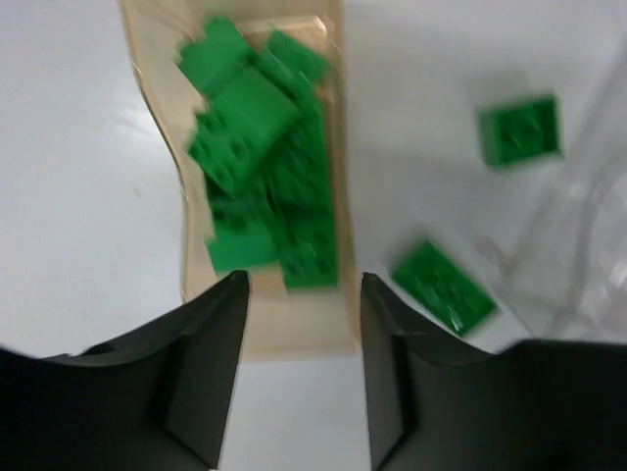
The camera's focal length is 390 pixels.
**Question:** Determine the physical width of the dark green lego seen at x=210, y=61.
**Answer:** About 3.1 cm

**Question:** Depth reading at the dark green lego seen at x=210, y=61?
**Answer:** About 17.0 cm

